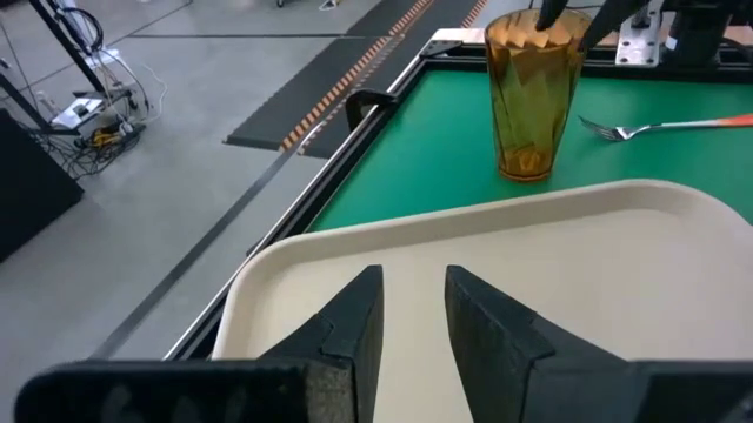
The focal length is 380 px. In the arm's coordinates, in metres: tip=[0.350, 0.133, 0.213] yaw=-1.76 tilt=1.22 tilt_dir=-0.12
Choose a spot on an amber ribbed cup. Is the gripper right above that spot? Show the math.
Amber ribbed cup: at (532, 94)
Spot straight below the gripper: below the image
Gap right in the image ≈ 0.113 m
Gap up in the image ≈ 0.255 m
Image right, in the arm's axes = (cos(yaw), sin(yaw)) = (cos(-1.76), sin(-1.76)) = (-0.188, -0.982)
Image up, in the arm's axes = (-sin(yaw), cos(yaw)) = (0.982, -0.188)
Move = gap right × image right + gap up × image up = 0.113 × (-0.188, -0.982) + 0.255 × (0.982, -0.188) = (0.229, -0.159) m
Goal = tip + move = (0.350, 0.133) + (0.229, -0.159) = (0.579, -0.026) m
Length of the move = √(0.229² + (-0.159)²) = 0.279 m
Lined up (within 0.02 m)? 0.279 ≥ 0.02, so no
